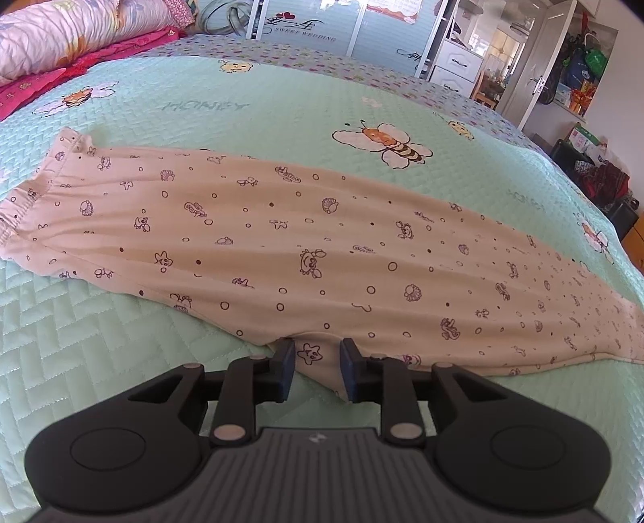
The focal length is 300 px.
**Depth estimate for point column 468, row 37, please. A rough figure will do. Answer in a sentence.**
That's 1.59 metres.

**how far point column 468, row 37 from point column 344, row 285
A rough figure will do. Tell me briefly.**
~2.63 metres

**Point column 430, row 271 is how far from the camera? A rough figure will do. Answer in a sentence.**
It's about 0.21 metres away.

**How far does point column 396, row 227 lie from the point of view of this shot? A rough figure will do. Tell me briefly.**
0.24 metres.

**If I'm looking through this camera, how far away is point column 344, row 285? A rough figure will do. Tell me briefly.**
0.19 metres.

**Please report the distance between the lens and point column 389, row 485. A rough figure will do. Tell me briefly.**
0.04 metres from the camera.

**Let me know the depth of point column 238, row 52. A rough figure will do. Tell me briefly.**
Around 0.74 metres.

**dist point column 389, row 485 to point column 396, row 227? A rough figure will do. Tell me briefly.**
~0.22 metres

